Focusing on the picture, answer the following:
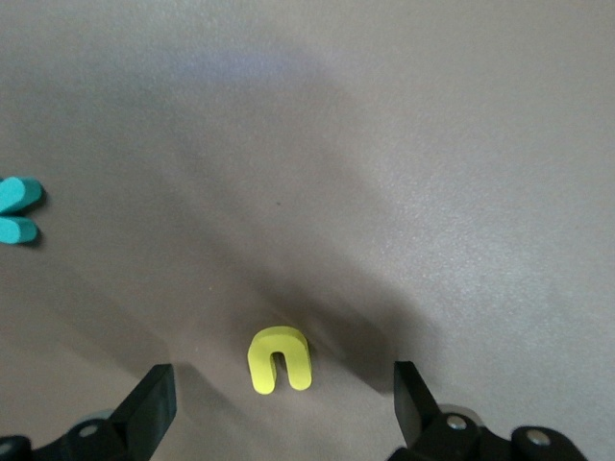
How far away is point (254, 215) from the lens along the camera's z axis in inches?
5.63

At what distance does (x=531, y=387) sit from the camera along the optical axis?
15.1 cm

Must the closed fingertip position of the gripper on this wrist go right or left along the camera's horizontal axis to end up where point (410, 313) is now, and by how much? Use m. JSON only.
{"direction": "right", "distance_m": 0.051}

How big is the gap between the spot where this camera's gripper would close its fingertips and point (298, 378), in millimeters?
20

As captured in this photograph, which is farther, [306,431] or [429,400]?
[306,431]

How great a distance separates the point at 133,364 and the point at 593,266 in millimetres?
188

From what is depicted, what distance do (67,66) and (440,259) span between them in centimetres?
15.8

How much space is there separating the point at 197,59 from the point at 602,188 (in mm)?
157

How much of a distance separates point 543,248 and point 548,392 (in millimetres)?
61

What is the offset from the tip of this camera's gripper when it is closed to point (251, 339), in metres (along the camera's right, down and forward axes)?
(-0.013, -0.016, -0.013)

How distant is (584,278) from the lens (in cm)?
14.3

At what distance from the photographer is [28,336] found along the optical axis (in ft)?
0.505

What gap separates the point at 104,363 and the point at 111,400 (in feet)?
0.055

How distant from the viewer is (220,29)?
13.3 cm

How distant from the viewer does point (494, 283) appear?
0.473 feet

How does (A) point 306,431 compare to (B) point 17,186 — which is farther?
(A) point 306,431

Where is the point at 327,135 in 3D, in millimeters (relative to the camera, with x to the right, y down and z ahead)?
(6, -36, 137)

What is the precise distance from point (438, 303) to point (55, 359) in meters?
0.160

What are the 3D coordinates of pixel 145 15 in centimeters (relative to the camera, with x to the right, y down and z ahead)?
(-5.9, -7.8, 13.3)

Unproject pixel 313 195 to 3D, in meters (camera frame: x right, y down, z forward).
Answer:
(0.002, -0.014, 0.141)

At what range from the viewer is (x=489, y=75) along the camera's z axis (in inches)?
5.20

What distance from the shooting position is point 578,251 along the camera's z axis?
0.463ft

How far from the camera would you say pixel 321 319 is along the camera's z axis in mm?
149

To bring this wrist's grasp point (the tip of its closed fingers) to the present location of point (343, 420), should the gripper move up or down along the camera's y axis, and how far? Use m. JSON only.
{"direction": "down", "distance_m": 0.020}
